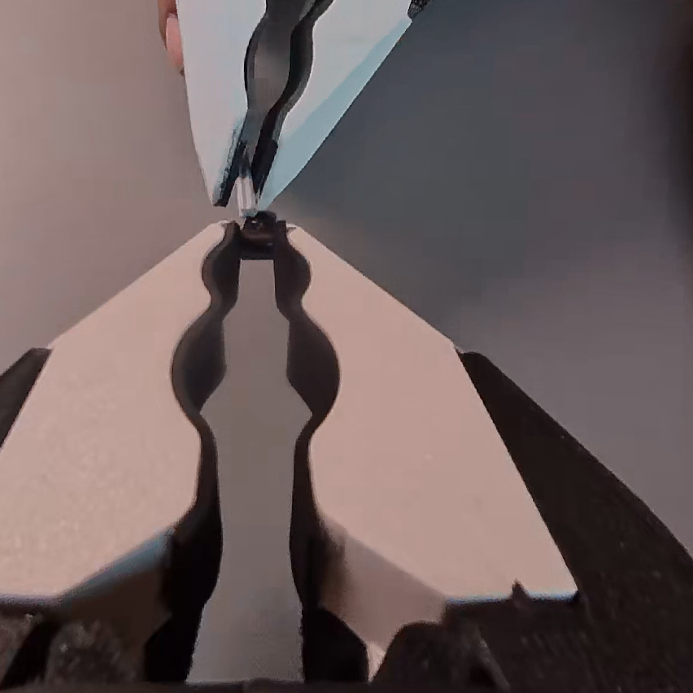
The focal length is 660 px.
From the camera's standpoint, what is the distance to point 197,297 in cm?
10.4

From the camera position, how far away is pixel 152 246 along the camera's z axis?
0.192 m

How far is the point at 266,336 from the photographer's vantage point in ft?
0.635

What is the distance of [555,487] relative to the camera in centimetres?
8.1

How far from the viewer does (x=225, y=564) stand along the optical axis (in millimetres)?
171

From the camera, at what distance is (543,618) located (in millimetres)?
69

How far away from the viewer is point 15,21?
20.4 centimetres

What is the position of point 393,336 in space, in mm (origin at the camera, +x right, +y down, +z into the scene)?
(6, -2, 101)

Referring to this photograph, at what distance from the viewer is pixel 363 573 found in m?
0.071

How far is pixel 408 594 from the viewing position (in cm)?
6.9

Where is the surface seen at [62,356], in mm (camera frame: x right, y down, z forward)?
(-42, 1, 90)

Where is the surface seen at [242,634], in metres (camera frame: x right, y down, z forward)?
(-0.028, 0.070, 0.167)
